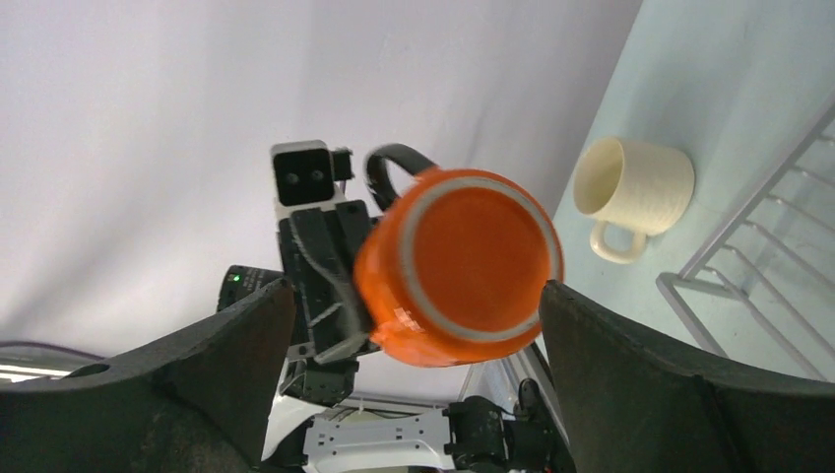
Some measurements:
[request] Looking at this frame, how far are the fingertips from the cream mug at (636, 176)?
[reply] approximately 36.0 centimeters
